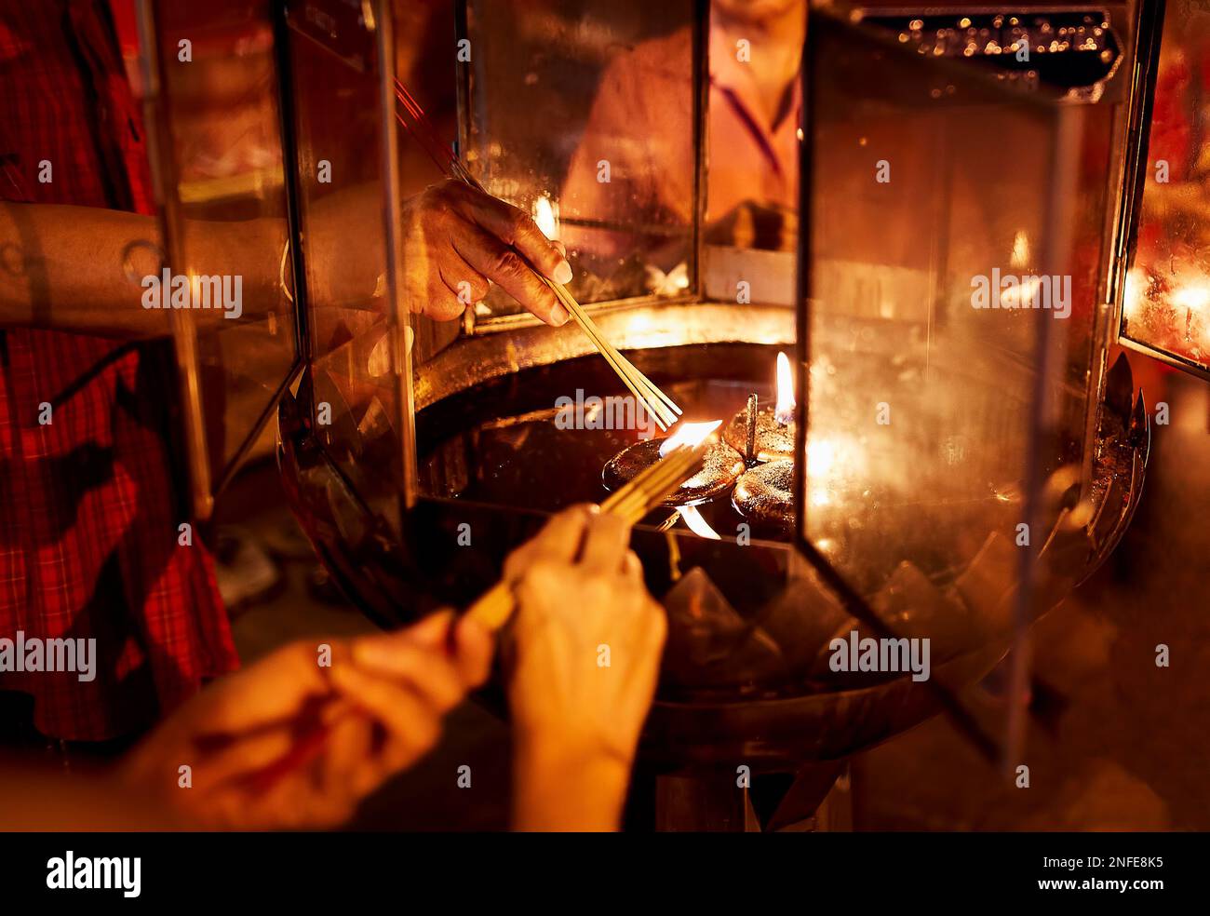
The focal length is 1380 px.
Out of the glass wind shield panel located at 931,311 and the bundle of incense stick located at 559,290, closest to the camera is the glass wind shield panel.
